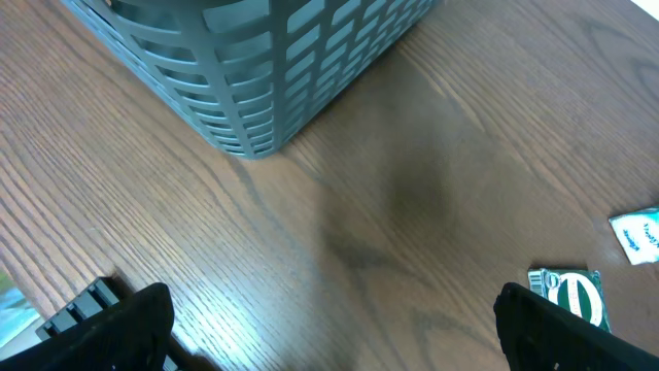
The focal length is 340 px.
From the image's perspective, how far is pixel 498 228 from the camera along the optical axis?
361 millimetres

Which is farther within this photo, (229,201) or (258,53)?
(229,201)

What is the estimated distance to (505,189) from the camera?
37.5 cm

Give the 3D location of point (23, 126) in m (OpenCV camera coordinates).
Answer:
(-0.312, -0.061, 0.334)

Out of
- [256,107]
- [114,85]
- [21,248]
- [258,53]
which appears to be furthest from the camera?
[114,85]

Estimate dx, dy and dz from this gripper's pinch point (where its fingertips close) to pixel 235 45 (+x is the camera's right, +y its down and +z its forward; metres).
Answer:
(-0.042, -0.097, 0.054)

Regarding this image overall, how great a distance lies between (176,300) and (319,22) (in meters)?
0.269

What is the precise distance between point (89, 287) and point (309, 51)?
27.6 cm

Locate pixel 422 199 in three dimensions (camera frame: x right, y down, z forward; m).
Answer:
(0.097, 0.014, 0.361)

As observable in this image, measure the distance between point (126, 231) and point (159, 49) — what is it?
0.229 meters

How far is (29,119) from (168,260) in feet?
0.680

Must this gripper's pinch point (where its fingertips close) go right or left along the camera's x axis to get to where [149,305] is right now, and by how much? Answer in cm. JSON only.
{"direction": "left", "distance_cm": 4.6}

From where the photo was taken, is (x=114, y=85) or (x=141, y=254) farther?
(x=114, y=85)

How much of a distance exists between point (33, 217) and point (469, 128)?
460mm

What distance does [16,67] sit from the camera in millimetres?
349

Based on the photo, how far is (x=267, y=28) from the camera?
0.484ft

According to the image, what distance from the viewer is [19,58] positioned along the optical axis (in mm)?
351

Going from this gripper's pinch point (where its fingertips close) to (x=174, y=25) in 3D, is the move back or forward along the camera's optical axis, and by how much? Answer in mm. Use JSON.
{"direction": "forward", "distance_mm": 38}

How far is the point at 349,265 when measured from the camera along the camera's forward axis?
0.333 m

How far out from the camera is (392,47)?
0.411 m

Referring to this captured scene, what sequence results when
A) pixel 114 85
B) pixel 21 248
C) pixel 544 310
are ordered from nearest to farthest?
pixel 544 310, pixel 21 248, pixel 114 85

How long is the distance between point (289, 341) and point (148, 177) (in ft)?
0.695

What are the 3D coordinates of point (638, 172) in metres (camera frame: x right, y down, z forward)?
(0.372, -0.017, 0.401)

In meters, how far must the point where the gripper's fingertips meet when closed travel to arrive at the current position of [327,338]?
0.243

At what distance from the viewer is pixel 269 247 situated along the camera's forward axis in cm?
32.9

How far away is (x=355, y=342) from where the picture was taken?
314 millimetres

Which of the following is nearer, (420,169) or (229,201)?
(229,201)
